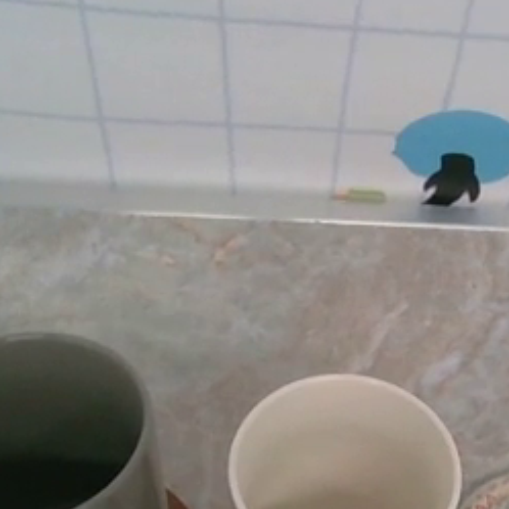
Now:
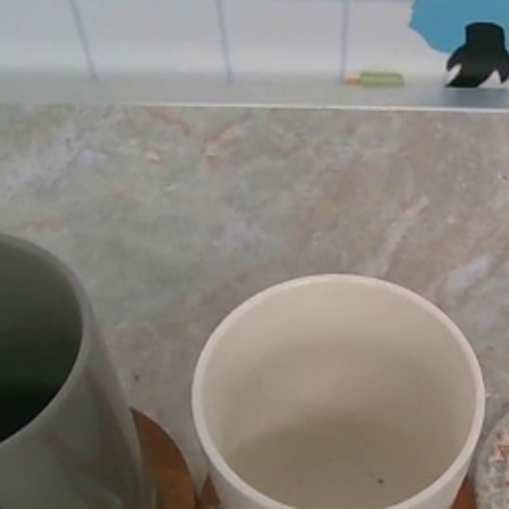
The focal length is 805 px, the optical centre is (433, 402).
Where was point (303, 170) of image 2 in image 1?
[299, 276]
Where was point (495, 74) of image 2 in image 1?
[465, 195]
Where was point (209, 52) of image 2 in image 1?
[217, 169]
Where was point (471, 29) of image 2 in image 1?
[446, 158]
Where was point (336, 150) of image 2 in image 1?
[328, 259]
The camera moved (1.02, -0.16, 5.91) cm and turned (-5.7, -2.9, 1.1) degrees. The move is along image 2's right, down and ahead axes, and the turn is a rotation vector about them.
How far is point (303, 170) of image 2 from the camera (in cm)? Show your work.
Same point in image 1: (299, 276)
Lens distortion: small
With the camera's turn undone = (299, 276) rotated by (5.7, 2.9, -1.1) degrees = (335, 196)
Disparity in x = 335 - 303 = 32 px
Pixels from centre = 335 - 433 = -98 px
Depth = (focal length * move right - pixels from centre * move ahead) / disparity = (805 * 1.02 - (-98) * 5.91) / 32 = (821.1 - (-579.18)) / 32 = 1400.28 / 32 = 43.8 cm
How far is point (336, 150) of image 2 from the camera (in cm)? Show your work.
Same point in image 1: (328, 259)
Lens distortion: small
With the camera's turn undone = (328, 259) rotated by (5.7, 2.9, -1.1) degrees = (364, 177)
Disparity in x = 364 - 336 = 28 px
Pixels from centre = 364 - 433 = -69 px
Depth = (focal length * move right - pixels from centre * move ahead) / disparity = (805 * 1.02 - (-69) * 5.91) / 28 = (821.1 - (-407.79)) / 28 = 1228.89 / 28 = 43.9 cm
